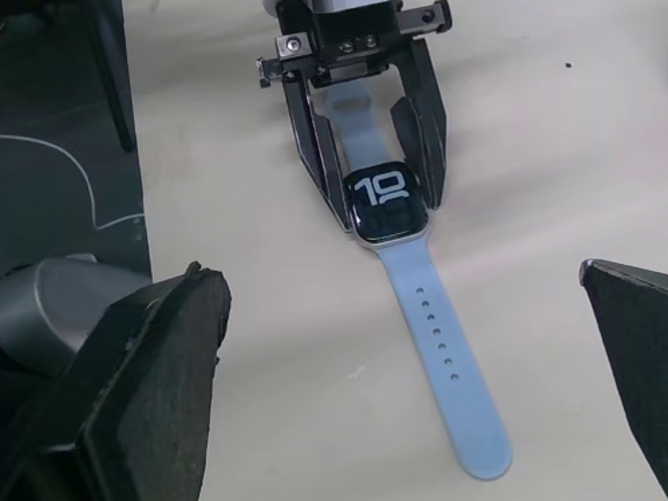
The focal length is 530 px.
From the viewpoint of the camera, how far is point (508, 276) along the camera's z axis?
0.721ft

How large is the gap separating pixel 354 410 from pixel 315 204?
0.097m

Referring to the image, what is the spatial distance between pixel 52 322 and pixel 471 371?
0.286 metres

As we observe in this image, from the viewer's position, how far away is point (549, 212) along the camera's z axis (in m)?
0.233

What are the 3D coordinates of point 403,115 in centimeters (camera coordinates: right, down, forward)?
(3.3, -6.4, 24.6)

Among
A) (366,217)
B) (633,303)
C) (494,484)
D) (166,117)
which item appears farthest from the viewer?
(166,117)

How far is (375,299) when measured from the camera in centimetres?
22.2

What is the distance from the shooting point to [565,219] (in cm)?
23.1

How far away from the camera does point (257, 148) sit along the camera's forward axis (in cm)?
27.3

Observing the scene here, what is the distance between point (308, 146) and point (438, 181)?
0.199 ft

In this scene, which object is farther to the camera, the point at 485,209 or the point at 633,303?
the point at 485,209

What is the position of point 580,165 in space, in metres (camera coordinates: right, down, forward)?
(0.118, -0.040, 0.246)

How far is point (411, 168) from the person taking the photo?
0.801ft

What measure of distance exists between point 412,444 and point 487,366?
4.1 cm

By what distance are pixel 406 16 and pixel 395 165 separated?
0.212 feet

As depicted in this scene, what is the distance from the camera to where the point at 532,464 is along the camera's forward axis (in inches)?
7.14

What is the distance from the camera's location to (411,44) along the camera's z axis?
228mm

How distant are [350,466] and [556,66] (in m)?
0.233

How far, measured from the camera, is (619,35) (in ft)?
0.956

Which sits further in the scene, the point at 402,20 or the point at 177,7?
the point at 177,7

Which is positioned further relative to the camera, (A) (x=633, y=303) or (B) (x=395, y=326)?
(B) (x=395, y=326)

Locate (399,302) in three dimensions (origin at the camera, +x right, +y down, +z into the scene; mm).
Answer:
(27, 21, 220)

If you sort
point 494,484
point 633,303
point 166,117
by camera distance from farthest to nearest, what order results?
1. point 166,117
2. point 494,484
3. point 633,303
